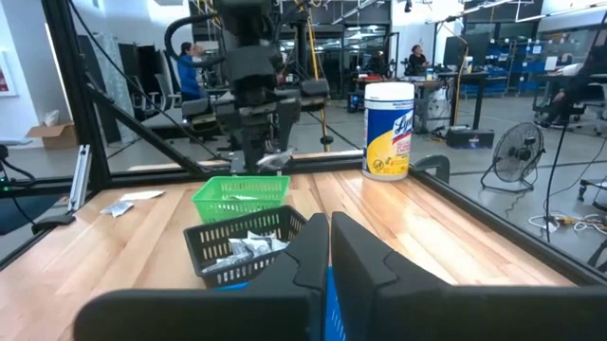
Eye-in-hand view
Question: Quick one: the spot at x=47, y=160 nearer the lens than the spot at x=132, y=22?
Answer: yes

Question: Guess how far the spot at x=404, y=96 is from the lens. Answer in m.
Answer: about 0.64 m

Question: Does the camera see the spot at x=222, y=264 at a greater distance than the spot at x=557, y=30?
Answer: no

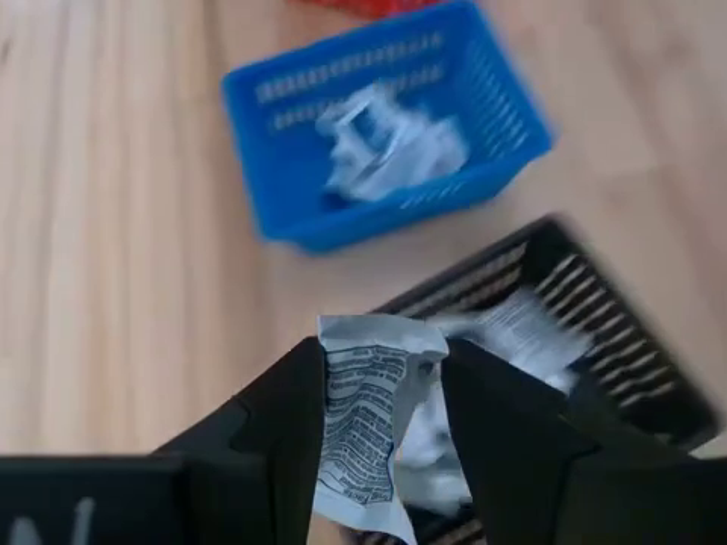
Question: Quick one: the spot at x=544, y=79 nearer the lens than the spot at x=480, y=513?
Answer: no

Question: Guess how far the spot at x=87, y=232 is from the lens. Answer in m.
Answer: about 0.31 m

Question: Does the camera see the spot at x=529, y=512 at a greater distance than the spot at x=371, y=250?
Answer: no

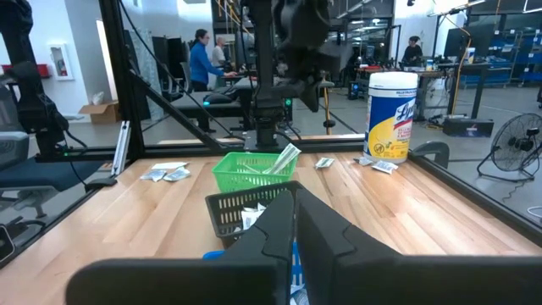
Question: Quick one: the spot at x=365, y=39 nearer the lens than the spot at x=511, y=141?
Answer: no

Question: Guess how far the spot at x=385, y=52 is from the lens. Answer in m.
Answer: about 4.38 m

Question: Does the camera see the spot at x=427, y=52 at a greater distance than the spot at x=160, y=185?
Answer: yes

